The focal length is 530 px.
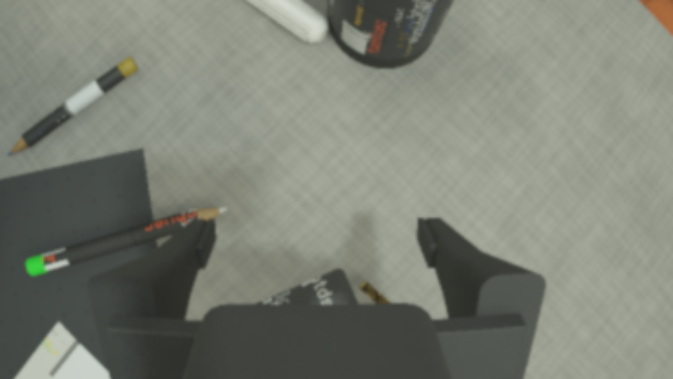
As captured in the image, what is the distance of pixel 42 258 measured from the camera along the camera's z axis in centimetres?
25.0

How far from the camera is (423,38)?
24.6cm

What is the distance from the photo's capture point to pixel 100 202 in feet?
0.867

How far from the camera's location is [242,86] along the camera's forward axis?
0.901 ft

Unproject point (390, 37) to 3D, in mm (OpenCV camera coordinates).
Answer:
(25, -70, 234)

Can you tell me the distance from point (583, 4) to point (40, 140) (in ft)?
1.098

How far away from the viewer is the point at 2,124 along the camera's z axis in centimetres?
26.8

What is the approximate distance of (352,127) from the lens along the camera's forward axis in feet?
0.898

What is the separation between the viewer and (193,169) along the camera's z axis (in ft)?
0.881

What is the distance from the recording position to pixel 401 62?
0.889ft

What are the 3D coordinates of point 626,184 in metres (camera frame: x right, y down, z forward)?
(0.169, -0.001, 0.275)
